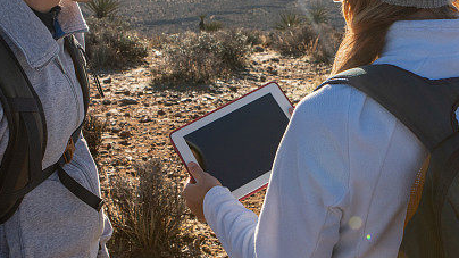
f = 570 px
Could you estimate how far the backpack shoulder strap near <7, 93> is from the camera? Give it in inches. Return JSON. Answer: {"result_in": 27.9}
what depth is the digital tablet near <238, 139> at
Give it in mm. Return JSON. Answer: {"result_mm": 984}
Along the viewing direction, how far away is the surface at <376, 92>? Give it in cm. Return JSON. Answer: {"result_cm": 64.8}
